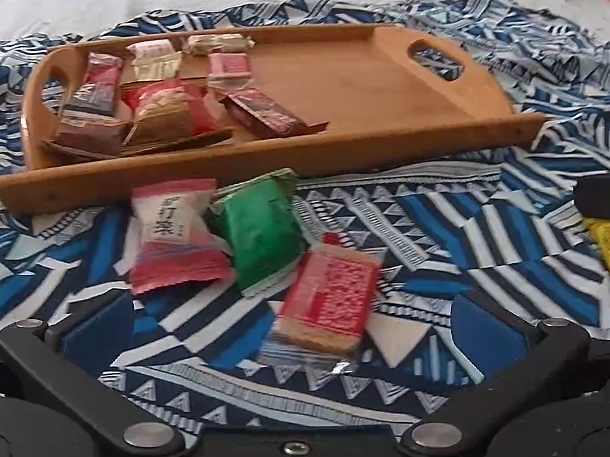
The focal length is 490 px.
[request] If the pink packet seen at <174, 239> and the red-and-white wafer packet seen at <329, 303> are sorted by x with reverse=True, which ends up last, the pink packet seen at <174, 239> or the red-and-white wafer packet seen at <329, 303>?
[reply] the pink packet
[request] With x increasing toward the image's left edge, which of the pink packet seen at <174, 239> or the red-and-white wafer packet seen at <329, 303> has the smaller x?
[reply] the red-and-white wafer packet
